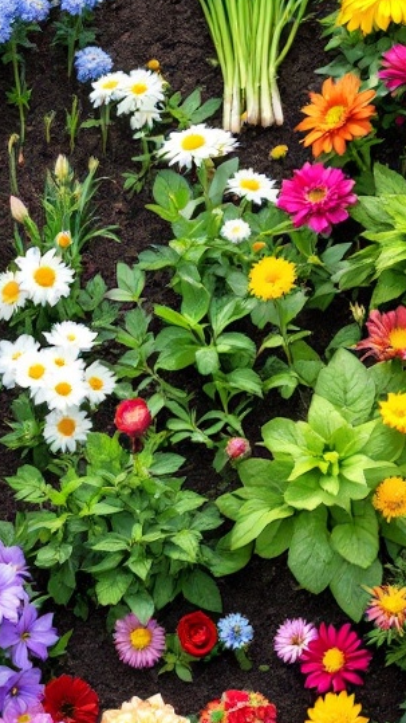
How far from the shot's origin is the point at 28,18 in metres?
2.89

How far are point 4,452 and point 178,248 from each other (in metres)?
0.46

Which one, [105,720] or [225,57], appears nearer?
[105,720]

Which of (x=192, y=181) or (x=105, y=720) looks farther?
(x=192, y=181)

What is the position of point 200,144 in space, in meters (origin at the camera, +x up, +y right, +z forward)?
(0.38, 0.00, 2.75)

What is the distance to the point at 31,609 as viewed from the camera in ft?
8.12

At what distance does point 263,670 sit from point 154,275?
0.73 metres

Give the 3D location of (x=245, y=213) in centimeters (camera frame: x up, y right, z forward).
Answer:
(26, 8, 277)

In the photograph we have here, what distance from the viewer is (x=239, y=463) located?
261 cm

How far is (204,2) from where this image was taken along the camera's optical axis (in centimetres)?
302

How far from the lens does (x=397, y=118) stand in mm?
2851

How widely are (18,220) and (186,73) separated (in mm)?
462

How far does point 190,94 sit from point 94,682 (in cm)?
111

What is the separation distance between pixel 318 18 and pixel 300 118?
23cm

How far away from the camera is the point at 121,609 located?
2563 mm

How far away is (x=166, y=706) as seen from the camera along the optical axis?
242cm

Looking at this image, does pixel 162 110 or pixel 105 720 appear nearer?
pixel 105 720

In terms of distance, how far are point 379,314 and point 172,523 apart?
0.48 metres

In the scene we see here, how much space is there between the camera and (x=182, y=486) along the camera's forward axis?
8.77 ft

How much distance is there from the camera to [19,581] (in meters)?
2.46

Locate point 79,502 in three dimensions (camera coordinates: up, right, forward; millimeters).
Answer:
(-225, -197, 2526)
